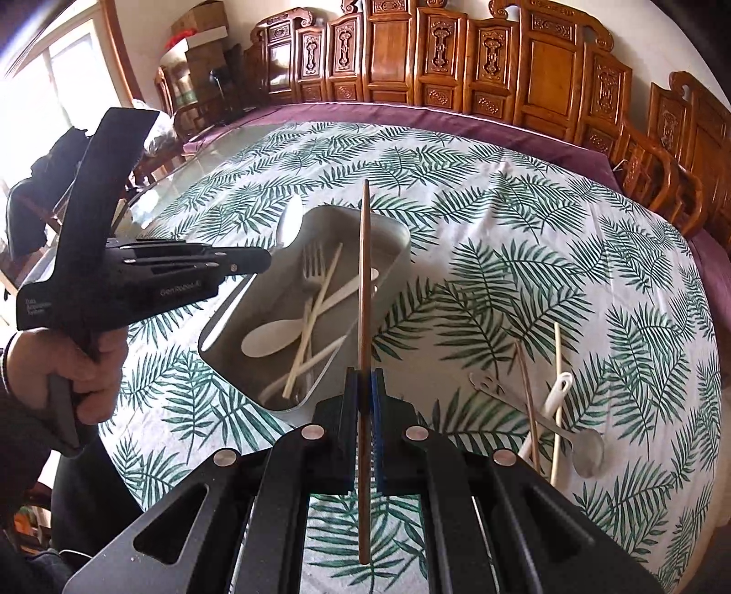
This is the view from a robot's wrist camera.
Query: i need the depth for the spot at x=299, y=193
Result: 42.3 cm
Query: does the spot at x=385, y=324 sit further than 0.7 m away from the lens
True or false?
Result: false
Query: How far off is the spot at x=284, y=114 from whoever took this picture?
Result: 111.0 cm
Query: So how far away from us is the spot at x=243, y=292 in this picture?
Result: 25.3 cm
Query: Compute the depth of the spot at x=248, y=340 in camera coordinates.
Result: 24.7 cm
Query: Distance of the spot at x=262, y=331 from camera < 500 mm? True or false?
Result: true
